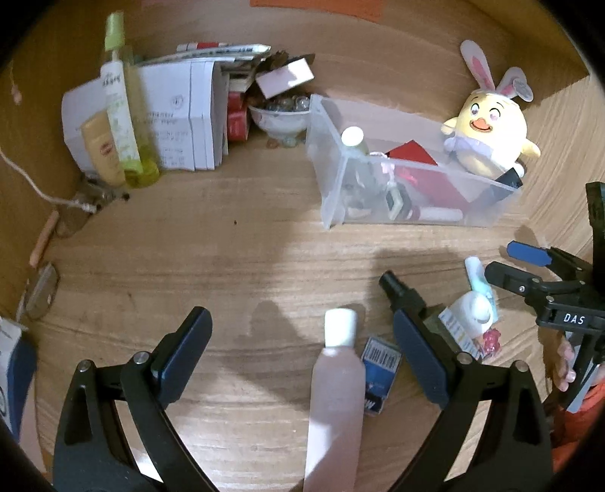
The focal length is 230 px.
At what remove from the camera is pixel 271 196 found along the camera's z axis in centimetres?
23.4

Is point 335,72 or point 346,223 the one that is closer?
point 346,223

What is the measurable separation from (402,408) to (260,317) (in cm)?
11.8

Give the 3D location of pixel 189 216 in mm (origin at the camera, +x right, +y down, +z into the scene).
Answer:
(-109, -27, 206)

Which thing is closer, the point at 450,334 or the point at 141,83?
the point at 450,334

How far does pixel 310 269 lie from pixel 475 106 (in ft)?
1.39

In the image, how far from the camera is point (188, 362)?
3.01 inches

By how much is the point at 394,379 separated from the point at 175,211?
0.24 meters

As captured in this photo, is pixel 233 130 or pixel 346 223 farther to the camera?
pixel 233 130

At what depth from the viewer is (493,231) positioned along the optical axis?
24.5cm

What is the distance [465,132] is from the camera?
1.017ft

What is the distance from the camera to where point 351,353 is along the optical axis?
0.12 metres

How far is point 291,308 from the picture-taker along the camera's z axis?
159 mm

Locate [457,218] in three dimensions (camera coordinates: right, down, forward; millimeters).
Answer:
(183, -30, 228)

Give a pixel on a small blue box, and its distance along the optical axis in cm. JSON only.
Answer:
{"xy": [378, 369], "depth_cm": 12.6}

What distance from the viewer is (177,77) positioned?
162 mm

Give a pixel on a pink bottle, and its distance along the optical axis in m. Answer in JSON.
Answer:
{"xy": [334, 408], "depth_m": 0.102}

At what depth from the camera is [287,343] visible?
14.3cm

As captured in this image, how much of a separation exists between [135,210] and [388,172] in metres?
0.25

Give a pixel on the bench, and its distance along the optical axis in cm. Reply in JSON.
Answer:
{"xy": [227, 246], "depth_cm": 18.8}
